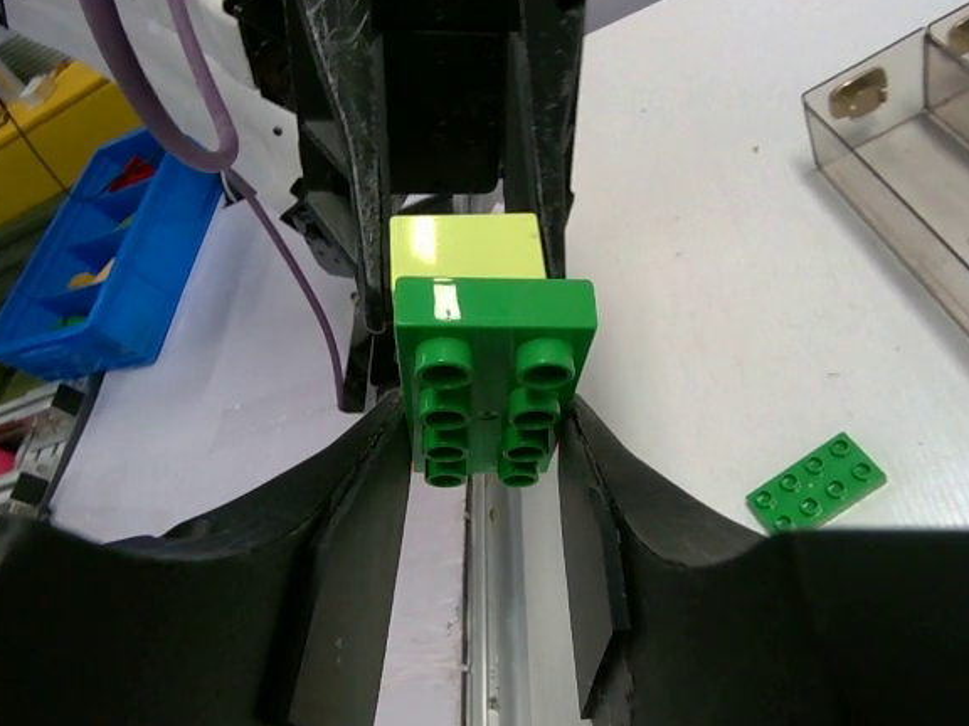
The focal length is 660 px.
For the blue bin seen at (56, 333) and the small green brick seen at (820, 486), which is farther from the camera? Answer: blue bin
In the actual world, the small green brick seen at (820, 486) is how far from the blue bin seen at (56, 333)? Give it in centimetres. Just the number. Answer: 74
